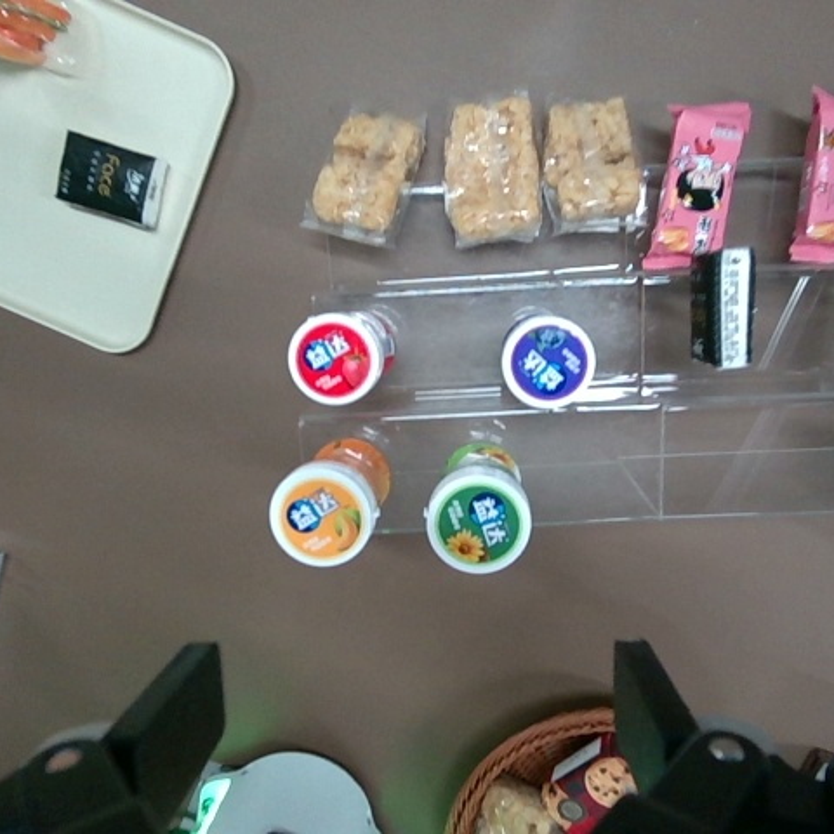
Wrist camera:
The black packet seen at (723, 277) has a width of 4.1 centimetres.
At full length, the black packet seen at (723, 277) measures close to 7.1 centimetres.
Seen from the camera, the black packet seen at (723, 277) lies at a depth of 40.9 centimetres.
